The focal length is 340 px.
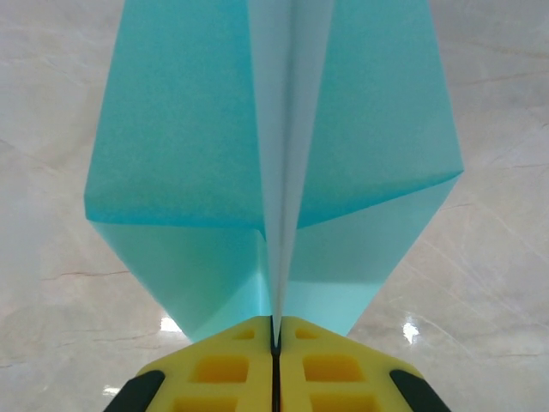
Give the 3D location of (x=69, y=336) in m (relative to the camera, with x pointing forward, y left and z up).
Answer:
(0.146, 0.088, -0.057)

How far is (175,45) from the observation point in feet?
0.343

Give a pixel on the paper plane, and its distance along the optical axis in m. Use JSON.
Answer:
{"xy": [189, 154], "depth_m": 0.114}

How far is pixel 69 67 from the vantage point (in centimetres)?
11.2

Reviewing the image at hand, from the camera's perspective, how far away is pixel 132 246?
0.129m

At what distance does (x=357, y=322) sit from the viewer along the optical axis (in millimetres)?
133

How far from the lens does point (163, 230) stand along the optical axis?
0.123 meters

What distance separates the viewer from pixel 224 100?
0.353ft

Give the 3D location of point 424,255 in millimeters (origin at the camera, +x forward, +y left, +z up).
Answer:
(122, -56, -18)

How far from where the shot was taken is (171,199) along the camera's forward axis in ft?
0.390

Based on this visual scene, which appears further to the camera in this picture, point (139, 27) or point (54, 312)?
point (54, 312)

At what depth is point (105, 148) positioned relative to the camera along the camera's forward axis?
118 millimetres

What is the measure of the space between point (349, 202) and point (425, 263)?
39 millimetres

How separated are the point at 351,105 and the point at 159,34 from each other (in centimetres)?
6.3

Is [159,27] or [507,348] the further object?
[507,348]

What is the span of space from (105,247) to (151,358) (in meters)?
0.054

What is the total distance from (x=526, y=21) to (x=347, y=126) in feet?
0.193

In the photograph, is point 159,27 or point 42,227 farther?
point 42,227
